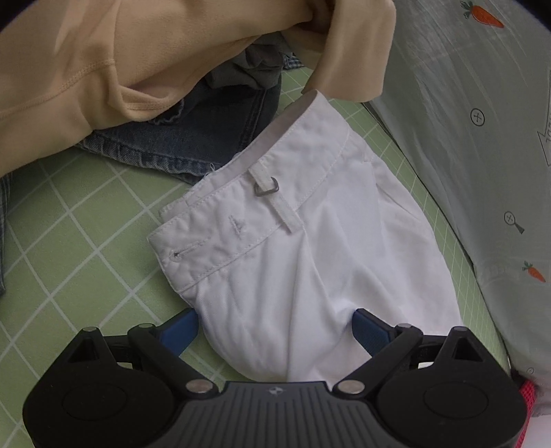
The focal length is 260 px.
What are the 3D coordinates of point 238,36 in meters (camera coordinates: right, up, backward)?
(-0.021, 0.133, -0.124)

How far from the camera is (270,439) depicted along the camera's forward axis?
0.041 meters

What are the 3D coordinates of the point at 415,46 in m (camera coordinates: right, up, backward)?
(0.231, 0.314, -0.267)

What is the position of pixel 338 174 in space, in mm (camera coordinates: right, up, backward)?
(47, 47, -170)

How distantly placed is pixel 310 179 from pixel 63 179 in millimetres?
186

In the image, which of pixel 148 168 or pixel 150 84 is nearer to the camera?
pixel 150 84

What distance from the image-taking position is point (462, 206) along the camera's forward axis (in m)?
0.385

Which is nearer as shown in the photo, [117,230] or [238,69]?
[117,230]

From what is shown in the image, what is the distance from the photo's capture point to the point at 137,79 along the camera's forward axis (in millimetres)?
119

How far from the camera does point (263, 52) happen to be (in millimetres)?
161

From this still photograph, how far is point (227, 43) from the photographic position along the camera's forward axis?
13.1cm

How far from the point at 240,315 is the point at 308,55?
18.8 cm

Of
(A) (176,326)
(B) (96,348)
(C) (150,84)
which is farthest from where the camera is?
(C) (150,84)

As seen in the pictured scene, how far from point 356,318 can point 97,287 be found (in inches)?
6.32

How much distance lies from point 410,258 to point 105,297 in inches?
10.19

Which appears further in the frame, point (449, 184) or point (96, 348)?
point (449, 184)

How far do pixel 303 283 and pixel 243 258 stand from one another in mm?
36

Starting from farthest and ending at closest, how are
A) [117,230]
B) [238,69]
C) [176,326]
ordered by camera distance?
[238,69] → [117,230] → [176,326]

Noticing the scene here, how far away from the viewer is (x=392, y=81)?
0.337 metres

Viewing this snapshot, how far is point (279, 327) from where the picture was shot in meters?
0.130

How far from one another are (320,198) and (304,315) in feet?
0.246

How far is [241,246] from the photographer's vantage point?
0.469 feet

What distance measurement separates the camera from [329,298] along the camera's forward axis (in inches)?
5.47
